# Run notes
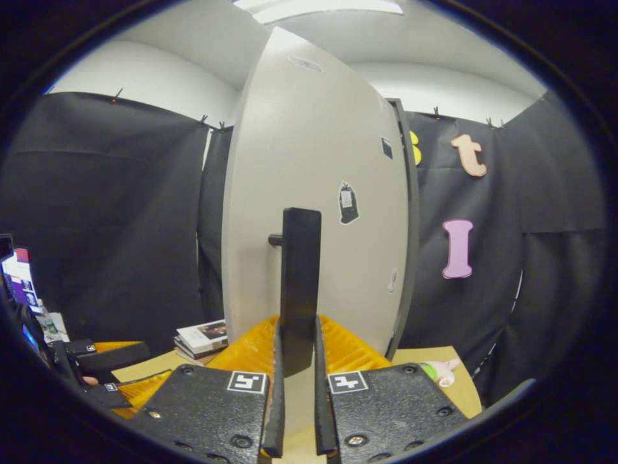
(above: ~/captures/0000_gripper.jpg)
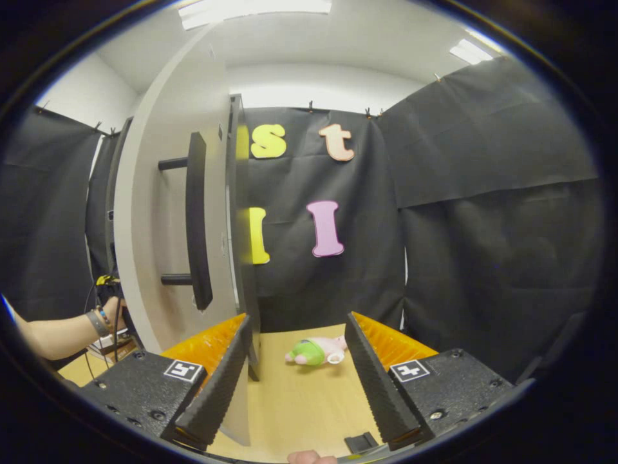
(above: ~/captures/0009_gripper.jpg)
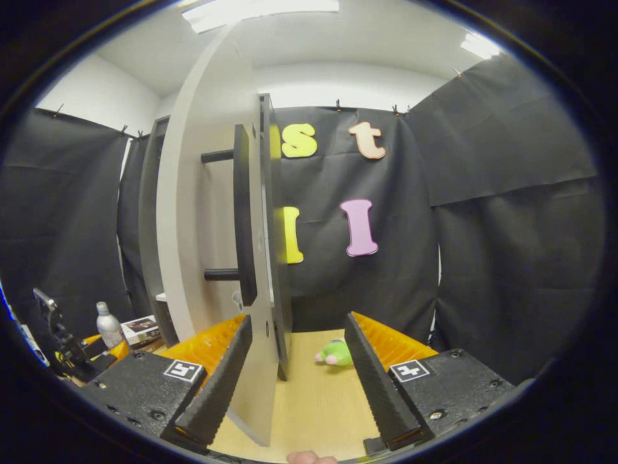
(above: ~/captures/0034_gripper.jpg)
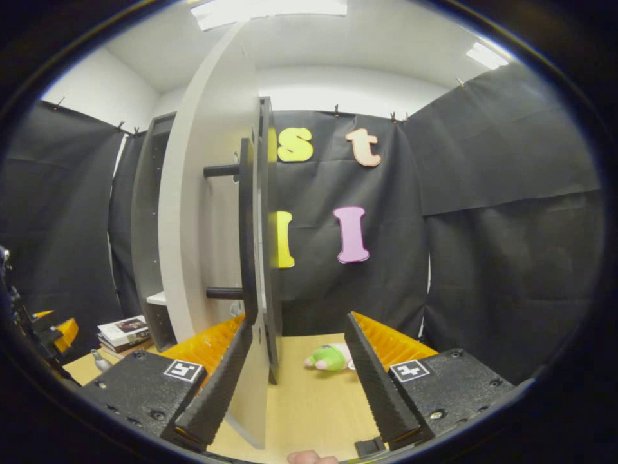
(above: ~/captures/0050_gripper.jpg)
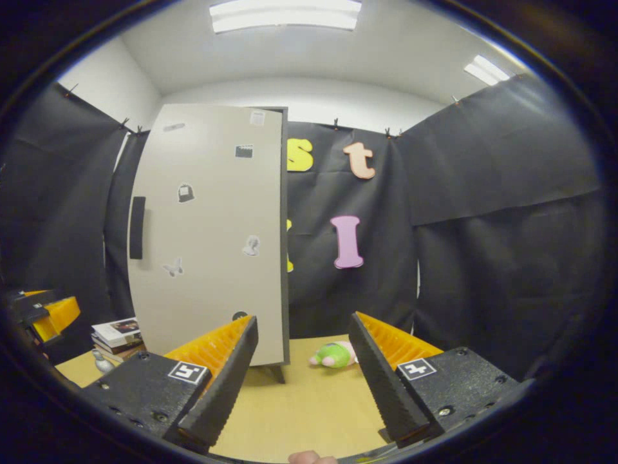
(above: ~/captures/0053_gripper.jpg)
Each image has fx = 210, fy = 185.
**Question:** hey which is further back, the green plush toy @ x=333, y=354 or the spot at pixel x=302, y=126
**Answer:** The spot at pixel x=302, y=126.

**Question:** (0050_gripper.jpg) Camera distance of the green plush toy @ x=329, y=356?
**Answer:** Approx. 465 mm.

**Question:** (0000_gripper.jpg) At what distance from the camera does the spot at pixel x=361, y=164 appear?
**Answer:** Approx. 223 mm.

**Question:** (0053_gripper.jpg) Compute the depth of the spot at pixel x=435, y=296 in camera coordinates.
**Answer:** Approx. 824 mm.

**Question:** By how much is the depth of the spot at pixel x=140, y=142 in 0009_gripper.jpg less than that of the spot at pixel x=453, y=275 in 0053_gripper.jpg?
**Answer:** 678 mm.

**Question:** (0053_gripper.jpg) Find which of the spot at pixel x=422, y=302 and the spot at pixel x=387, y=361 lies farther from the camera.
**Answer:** The spot at pixel x=422, y=302.

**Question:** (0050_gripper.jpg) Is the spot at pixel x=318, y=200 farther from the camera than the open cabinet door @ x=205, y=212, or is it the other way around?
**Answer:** The spot at pixel x=318, y=200.

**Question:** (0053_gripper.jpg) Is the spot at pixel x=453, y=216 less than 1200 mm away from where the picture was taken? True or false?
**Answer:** True.

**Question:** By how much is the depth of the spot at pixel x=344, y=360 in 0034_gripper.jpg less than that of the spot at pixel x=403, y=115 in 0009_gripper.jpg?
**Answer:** 332 mm.

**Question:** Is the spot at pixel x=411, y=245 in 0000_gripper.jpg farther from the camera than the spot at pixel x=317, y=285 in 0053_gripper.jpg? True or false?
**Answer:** False.

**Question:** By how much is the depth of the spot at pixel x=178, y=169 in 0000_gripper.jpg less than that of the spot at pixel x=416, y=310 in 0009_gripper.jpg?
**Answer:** 221 mm.

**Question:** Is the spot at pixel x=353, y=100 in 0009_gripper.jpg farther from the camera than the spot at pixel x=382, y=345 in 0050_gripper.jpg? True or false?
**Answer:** True.

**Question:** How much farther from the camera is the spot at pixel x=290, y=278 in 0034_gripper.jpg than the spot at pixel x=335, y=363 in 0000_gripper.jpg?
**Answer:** 751 mm.

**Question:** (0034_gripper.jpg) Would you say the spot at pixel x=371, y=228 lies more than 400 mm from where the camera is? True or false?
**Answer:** True.

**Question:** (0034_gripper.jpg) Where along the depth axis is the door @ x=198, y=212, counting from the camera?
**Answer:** Approx. 112 mm.

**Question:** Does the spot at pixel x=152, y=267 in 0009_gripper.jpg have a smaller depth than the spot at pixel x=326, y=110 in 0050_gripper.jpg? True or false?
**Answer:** True.

